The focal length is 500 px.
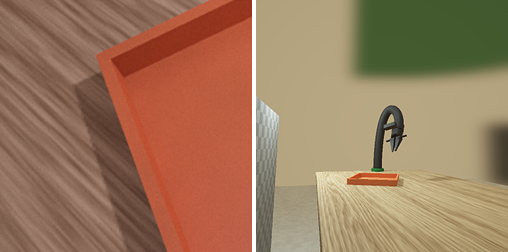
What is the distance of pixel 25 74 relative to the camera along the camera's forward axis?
1.174 feet

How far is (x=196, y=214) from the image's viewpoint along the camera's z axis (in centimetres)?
27.1

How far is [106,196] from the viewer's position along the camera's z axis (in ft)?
0.978

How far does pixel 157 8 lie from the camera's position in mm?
343

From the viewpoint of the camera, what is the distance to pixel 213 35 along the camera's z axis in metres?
0.315

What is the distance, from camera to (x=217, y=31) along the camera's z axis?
0.313 m

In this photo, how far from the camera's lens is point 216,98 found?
0.972 feet
